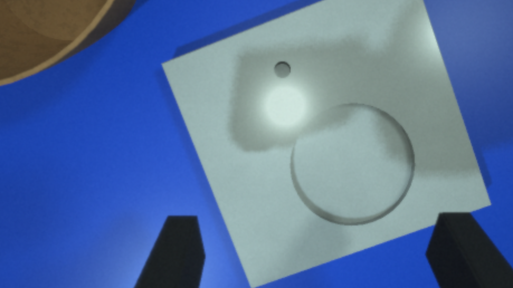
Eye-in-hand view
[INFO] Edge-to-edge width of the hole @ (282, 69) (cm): 0.7
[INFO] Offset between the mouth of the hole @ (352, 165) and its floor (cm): 0.3
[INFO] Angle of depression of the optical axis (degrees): 82
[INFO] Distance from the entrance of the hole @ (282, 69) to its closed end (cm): 0.9
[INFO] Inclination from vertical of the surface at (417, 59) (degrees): 90
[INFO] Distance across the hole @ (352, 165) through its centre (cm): 5.3
